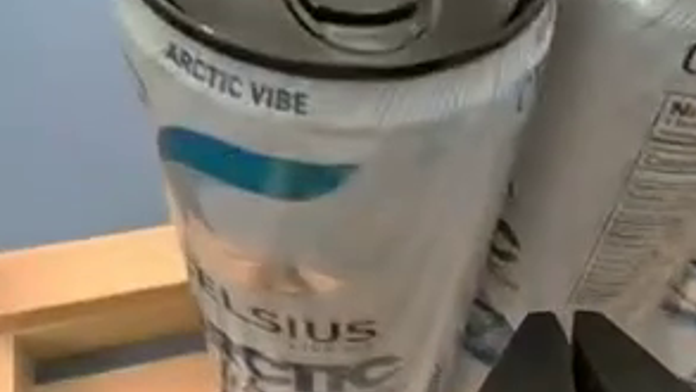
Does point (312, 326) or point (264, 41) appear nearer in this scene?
point (264, 41)

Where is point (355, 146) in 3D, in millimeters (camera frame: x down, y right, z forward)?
(-6, 1, 88)

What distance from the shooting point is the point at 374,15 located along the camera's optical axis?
88 mm

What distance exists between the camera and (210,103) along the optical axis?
88 millimetres

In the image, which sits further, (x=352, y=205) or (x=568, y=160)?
(x=568, y=160)

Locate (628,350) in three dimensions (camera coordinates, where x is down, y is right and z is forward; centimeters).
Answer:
(1.8, 3.2, 8.5)

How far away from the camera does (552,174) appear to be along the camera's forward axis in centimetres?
12.9

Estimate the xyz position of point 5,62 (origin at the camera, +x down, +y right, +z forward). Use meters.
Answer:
(-0.047, -0.118, 0.300)

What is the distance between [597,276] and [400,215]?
6.4 centimetres

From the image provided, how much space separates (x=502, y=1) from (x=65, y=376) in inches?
7.10

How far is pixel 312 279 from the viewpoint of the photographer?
0.109m

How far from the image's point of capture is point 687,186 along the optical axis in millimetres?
125

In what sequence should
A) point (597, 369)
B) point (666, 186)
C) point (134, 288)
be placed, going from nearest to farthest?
1. point (597, 369)
2. point (666, 186)
3. point (134, 288)

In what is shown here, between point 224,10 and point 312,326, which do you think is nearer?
point 224,10

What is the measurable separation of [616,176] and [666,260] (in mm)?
32

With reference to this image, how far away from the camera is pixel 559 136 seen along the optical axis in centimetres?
12.2

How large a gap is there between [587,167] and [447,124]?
4.4 cm

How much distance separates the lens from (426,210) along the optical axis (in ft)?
0.327

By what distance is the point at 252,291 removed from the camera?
0.377 feet

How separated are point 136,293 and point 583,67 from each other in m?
0.146

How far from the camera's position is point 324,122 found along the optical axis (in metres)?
0.086

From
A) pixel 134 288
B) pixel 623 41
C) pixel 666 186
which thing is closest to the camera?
pixel 623 41
